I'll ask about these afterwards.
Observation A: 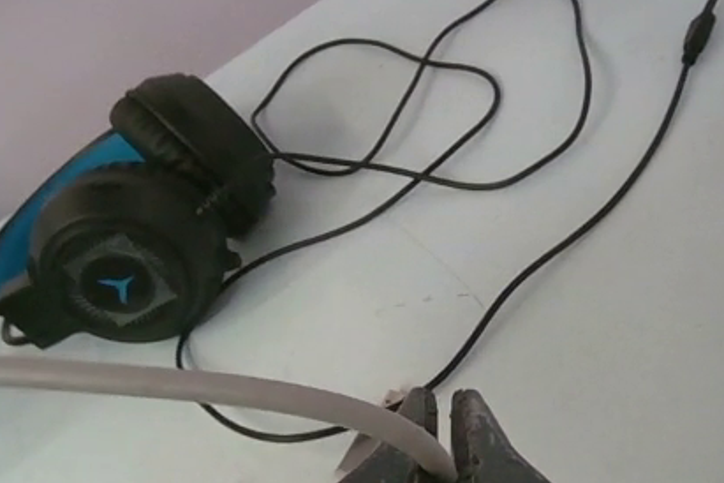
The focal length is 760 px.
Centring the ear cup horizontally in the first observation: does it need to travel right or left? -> right
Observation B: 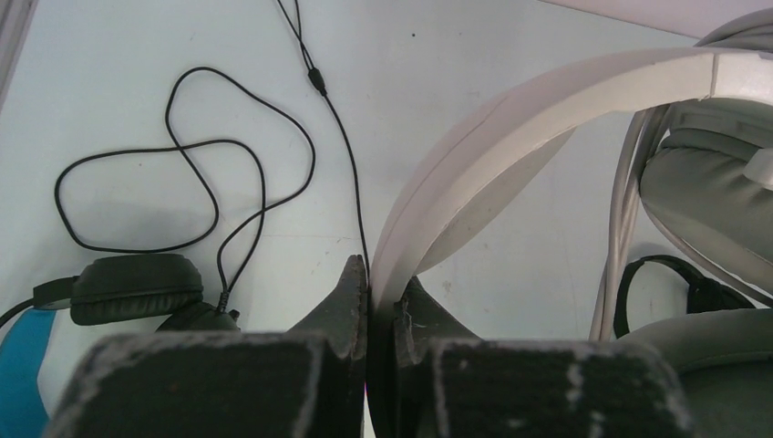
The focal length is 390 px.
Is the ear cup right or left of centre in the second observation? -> left
